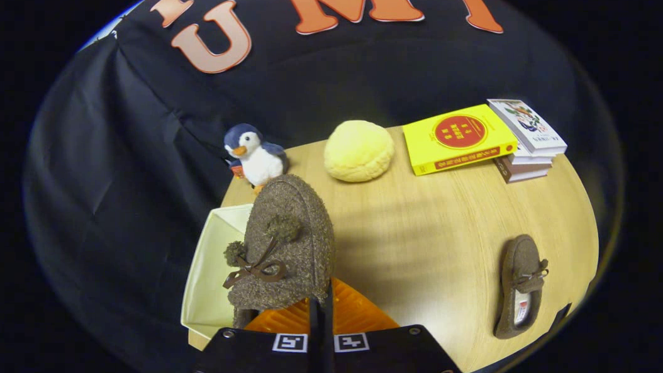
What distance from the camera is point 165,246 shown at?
63.9cm

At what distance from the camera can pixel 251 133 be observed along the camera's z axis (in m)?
0.486

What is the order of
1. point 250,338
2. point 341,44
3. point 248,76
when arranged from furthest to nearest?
point 248,76 > point 341,44 > point 250,338

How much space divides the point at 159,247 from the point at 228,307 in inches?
24.34

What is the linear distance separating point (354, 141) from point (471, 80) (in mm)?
471

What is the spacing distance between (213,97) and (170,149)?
338 millimetres

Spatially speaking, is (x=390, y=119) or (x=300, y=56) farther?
(x=390, y=119)

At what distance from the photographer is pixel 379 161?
0.435 meters

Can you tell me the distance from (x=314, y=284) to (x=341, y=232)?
33.1 cm

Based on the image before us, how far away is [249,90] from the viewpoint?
0.612 metres

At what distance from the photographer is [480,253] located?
0.294 m

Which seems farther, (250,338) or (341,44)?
(341,44)

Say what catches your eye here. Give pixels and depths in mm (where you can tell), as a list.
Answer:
- open pale storage box [209, 262]: 299 mm
- yellow book [458, 138]: 408 mm
- yellow round cushion [358, 150]: 427 mm
- plush penguin [253, 154]: 513 mm
- brown fuzzy shoe [285, 243]
- wooden table [436, 237]: 352 mm

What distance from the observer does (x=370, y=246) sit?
1.280ft

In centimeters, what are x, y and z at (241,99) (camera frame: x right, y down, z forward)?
(-32.6, -37.1, 64.7)

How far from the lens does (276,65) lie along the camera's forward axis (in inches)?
20.45

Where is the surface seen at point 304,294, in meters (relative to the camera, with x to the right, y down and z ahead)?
(-0.015, 0.071, 0.103)

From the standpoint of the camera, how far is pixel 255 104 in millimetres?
665
